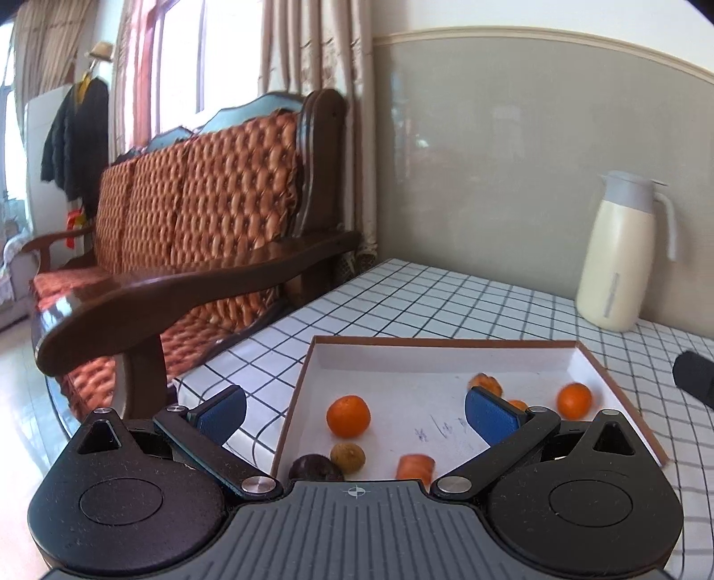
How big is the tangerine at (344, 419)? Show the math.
Physical span ≈ 4.0 cm
Opposite edges: (330, 428), (367, 405)
Span in the image = √((367 - 330)² + (428 - 405)²) = 44 px
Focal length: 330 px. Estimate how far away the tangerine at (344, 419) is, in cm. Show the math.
Distance from the camera = focal length · physical span / span in the image = 330 · 4.0 / 44 = 30.0 cm
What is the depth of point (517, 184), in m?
0.602
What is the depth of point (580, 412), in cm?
28.1
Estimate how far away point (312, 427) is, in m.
0.303
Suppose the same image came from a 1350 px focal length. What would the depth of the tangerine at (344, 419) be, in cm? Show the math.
Distance from the camera = focal length · physical span / span in the image = 1350 · 4.0 / 44 = 122.7 cm
